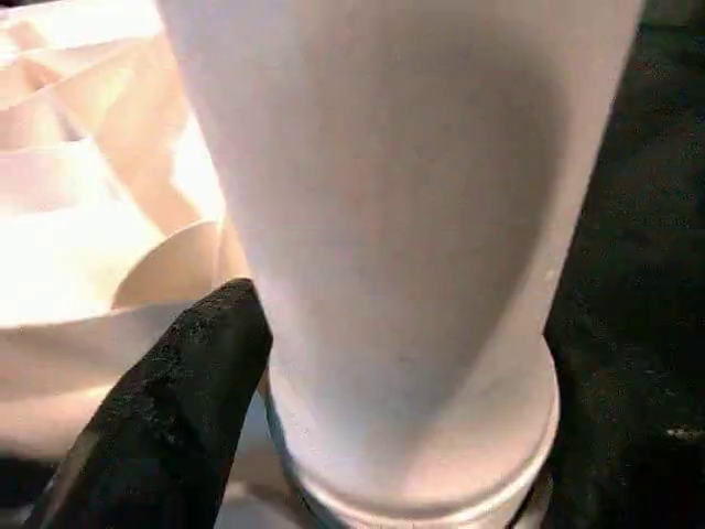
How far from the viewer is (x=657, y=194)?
0.736 ft

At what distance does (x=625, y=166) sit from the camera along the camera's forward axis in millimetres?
245

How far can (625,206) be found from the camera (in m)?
0.222

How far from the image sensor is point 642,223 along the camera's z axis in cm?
21.0

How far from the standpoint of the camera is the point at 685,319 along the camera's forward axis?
0.549 feet

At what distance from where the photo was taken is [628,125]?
0.277 m

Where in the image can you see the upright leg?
(409,222)

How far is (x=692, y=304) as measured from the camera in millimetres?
172

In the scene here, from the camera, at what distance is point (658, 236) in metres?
0.203

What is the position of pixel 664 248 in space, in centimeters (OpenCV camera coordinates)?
(14.4, -0.9, 19.6)
